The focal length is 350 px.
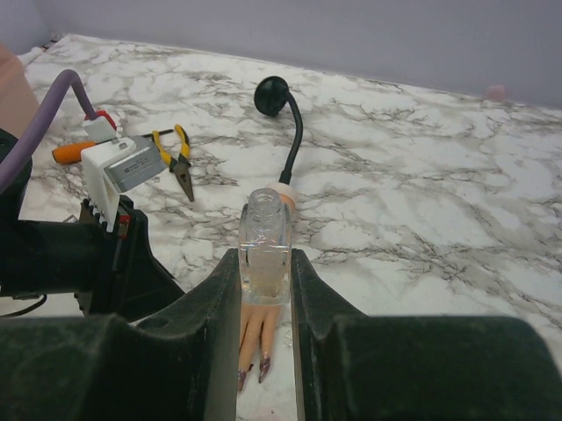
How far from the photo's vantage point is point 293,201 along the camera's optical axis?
0.46m

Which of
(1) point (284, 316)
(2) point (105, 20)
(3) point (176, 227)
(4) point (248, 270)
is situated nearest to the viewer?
(4) point (248, 270)

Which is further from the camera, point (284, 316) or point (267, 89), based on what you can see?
point (267, 89)

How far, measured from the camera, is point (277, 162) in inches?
21.54

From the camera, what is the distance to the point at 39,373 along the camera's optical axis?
1.21 inches

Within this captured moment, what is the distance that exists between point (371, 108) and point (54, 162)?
0.55 meters

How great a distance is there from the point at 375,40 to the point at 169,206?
0.47 metres

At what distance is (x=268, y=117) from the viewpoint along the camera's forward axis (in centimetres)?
61.2

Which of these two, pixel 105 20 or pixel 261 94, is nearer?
pixel 261 94

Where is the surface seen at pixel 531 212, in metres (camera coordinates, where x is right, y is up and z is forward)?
(0.356, -0.001, 0.488)

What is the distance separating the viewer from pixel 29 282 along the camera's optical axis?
0.24 meters

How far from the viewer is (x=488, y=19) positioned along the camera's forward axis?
553mm

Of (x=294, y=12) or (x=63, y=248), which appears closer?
(x=63, y=248)

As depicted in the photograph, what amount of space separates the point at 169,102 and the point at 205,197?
24.9 centimetres

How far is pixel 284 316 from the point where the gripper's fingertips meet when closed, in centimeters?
27.1

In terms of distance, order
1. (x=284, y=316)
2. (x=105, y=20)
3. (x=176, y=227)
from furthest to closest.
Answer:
(x=105, y=20), (x=176, y=227), (x=284, y=316)

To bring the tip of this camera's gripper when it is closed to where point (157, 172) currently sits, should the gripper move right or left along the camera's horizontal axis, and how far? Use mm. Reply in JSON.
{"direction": "left", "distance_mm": 93}

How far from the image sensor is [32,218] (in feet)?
1.60

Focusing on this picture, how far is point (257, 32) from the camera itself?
27.00 inches

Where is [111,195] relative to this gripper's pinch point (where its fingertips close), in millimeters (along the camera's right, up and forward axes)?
(-120, 32, 102)

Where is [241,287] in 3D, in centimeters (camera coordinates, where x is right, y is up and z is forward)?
(-1.6, -3.0, 13.7)

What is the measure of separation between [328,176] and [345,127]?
119mm

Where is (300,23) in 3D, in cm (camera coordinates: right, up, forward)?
(3.3, 35.7, 64.5)

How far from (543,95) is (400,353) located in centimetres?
78.2

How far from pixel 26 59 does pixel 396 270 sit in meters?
0.85

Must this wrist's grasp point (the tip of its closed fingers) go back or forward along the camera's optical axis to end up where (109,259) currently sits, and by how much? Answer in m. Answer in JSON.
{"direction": "forward", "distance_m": 0.116}

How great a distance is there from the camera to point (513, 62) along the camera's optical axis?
593mm
